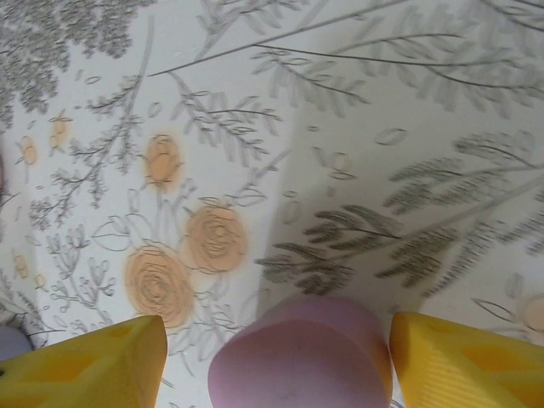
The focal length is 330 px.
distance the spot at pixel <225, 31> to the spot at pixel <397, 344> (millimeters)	113
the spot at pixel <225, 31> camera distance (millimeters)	115
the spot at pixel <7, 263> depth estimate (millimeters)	199
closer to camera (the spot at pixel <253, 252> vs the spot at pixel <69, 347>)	spot at pixel <69, 347>
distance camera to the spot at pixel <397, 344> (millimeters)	89
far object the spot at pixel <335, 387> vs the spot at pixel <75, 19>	spot at pixel <75, 19>
